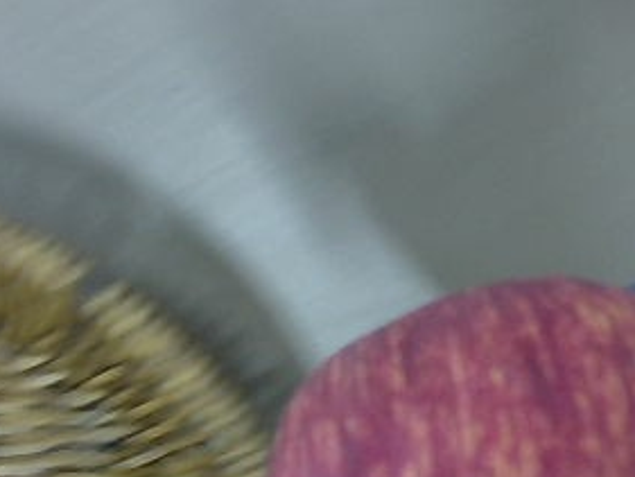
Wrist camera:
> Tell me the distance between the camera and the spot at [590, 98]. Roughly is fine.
roughly 10 in
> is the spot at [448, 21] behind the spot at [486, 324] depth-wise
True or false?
true
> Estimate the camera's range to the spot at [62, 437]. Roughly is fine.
roughly 10 in
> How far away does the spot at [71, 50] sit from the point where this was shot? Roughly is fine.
roughly 10 in
